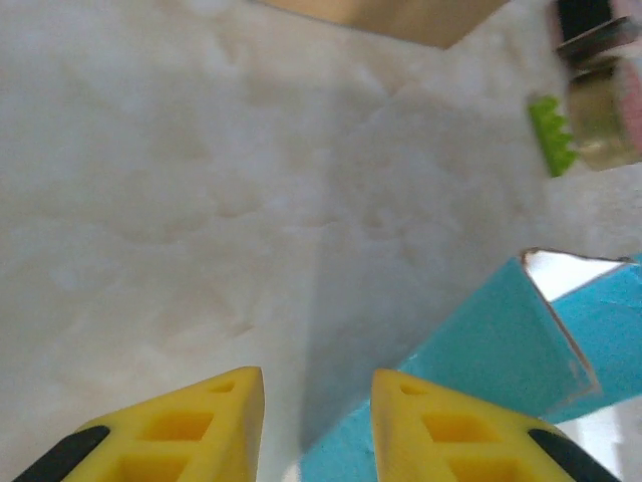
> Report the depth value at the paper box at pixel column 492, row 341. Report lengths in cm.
8.2 cm
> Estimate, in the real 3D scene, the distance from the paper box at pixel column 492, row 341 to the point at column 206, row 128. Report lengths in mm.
124 mm
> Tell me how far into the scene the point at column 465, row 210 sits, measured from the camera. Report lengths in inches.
9.8 in
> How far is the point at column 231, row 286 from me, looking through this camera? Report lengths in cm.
15.0 cm
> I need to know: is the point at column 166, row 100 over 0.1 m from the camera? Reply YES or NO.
YES
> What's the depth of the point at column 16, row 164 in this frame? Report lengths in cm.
11.5 cm
